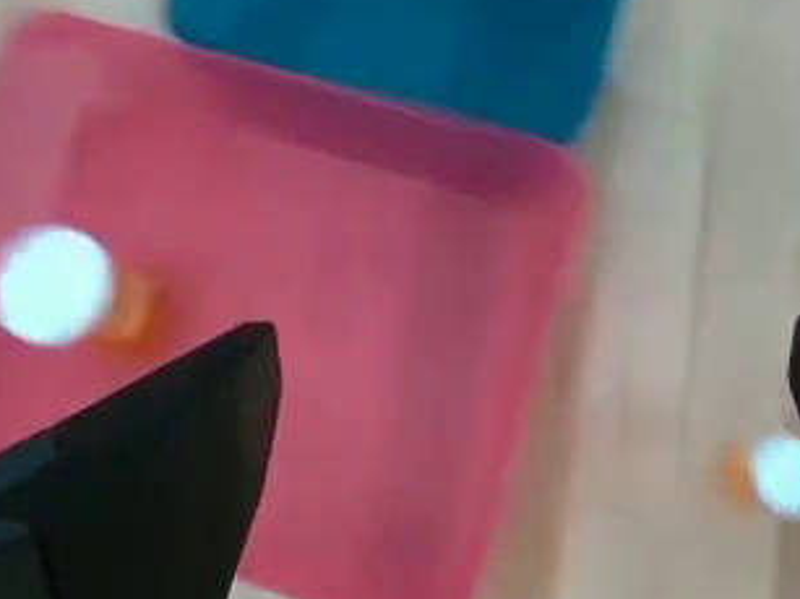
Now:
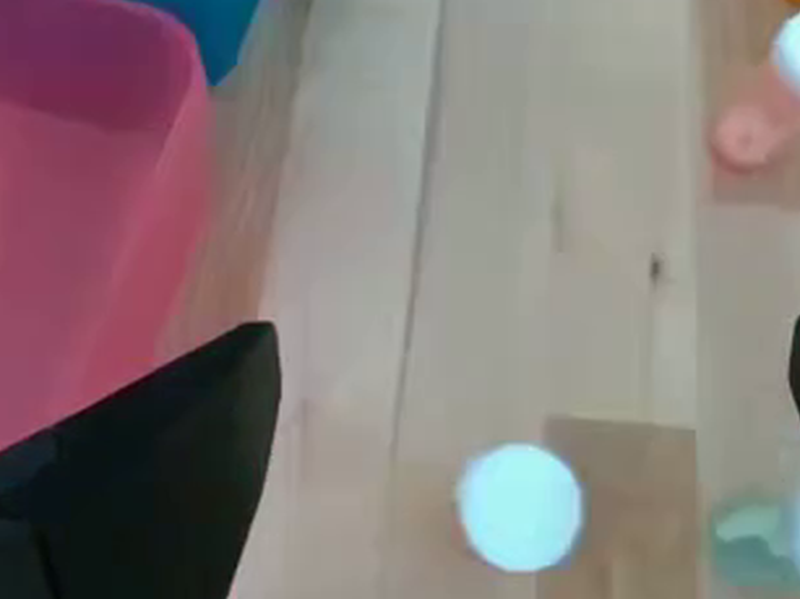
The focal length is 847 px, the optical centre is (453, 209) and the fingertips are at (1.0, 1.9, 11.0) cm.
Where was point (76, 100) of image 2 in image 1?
[473, 183]
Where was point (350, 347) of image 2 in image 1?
[652, 354]
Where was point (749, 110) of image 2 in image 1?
out of view
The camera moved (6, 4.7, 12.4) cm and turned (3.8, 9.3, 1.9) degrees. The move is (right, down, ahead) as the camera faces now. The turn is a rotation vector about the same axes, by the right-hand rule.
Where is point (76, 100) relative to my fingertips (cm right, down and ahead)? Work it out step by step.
In image 1: (473, 183)
Lens distortion: small
Corrected for the turn = (473, 183) rotated by (-3.8, -9.3, -1.9) degrees = (335, 241)
Disparity in x = 335 - 76 = 259 px
Pixels from centre = 335 - 453 = -118 px
Depth = (focal length * move right - pixels from centre * move ahead) / disparity = (847 * 6 - (-118) * 12.4) / 259 = (5082 - (-1463.2)) / 259 = 6545.2 / 259 = 25.3 cm
Right of the camera = (x - centre x) * depth / focal length = (76 - 453) * 25.3 / 847 = -11.3 cm
Down from the camera = (y - centre y) * depth / focal length = (100 - 209) * 25.3 / 847 = -3.3 cm
Offset = (right, down, depth) - fingertips = (-11.3, -3.3, 25.3) - (1.0, 1.9, 11.0) = (-12.3, -5.2, 14.3) cm
Would closing now pinch that exact spot? no
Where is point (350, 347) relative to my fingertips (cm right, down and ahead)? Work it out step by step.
In image 1: (652, 354)
Lens distortion: small
Corrected for the turn = (652, 354) rotated by (-3.8, -9.3, -1.9) degrees = (518, 404)
Disparity in x = 518 - 350 = 168 px
Pixels from centre = 518 - 453 = 65 px
Depth = (focal length * move right - pixels from centre * move ahead) / disparity = (847 * 6 - 65 * 12.4) / 168 = (5082 - 806) / 168 = 4276 / 168 = 25.5 cm
Right of the camera = (x - centre x) * depth / focal length = (350 - 453) * 25.5 / 847 = -3.1 cm
Down from the camera = (y - centre y) * depth / focal length = (347 - 209) * 25.5 / 847 = 4.2 cm
Offset = (right, down, depth) - fingertips = (-3.1, 4.2, 25.5) - (1.0, 1.9, 11.0) = (-4.1, 2.3, 14.5) cm
Would closing now pinch that exact spot? no
